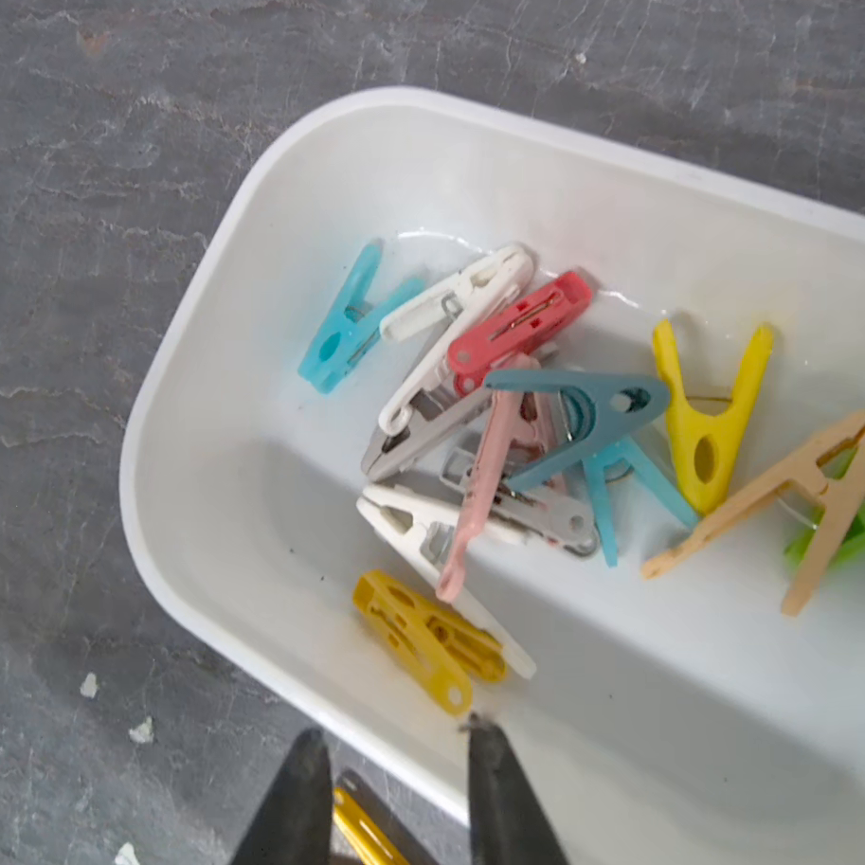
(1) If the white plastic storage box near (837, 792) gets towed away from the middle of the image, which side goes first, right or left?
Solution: right
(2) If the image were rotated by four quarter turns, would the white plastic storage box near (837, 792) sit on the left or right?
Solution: right
